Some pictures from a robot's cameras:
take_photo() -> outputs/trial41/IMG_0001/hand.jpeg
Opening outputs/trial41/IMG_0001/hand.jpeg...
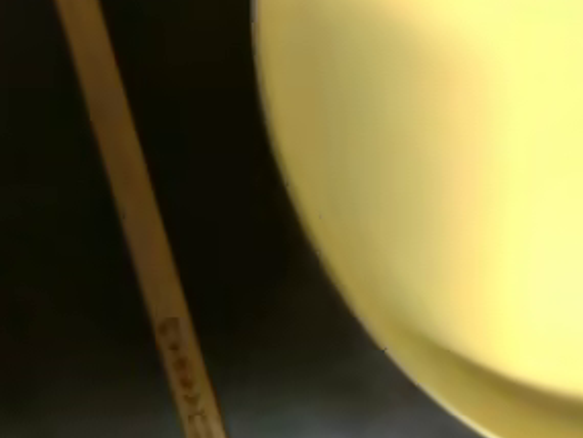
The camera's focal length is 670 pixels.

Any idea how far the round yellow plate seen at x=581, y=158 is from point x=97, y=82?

4.4 inches.

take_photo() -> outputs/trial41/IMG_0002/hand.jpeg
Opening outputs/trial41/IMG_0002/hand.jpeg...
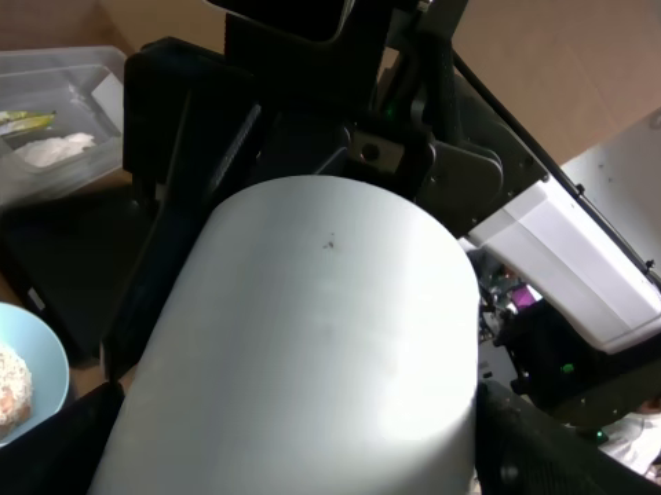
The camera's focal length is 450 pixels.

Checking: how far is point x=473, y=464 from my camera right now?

3.3 inches.

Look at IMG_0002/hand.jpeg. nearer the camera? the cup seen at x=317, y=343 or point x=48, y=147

The cup seen at x=317, y=343.

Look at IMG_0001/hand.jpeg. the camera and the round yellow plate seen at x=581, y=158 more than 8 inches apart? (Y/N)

N.

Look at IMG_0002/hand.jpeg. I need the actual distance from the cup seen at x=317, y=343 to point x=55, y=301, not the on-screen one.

17.9 inches.

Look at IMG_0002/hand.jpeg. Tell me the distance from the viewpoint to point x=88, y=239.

20.8 inches.

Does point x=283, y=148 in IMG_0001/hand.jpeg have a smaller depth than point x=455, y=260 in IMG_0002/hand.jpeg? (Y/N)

N.

